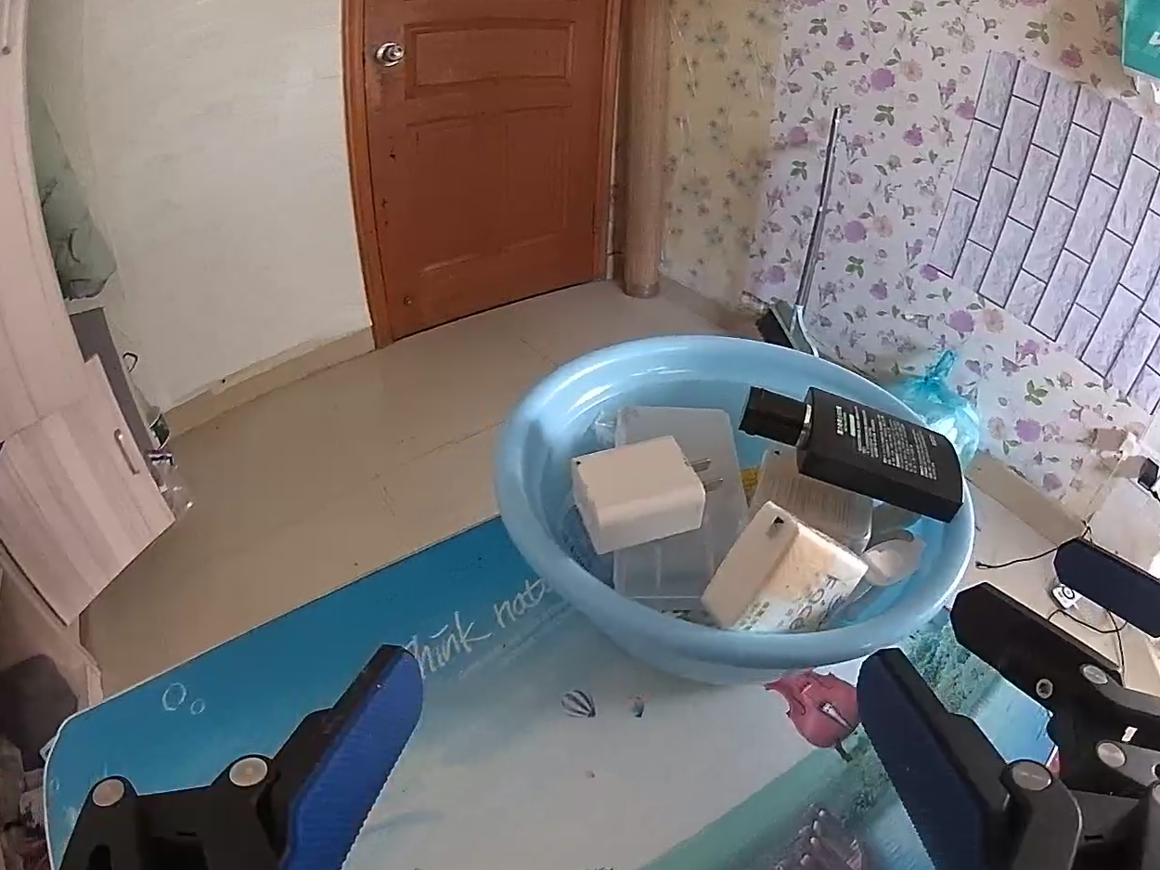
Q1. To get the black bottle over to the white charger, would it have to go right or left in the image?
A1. left

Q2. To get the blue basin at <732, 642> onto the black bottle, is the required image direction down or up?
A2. up

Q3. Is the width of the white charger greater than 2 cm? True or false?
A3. true

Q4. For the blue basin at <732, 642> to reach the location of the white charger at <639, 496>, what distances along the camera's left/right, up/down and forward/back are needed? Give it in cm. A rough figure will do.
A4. left by 3 cm, then up by 5 cm, then forward by 2 cm

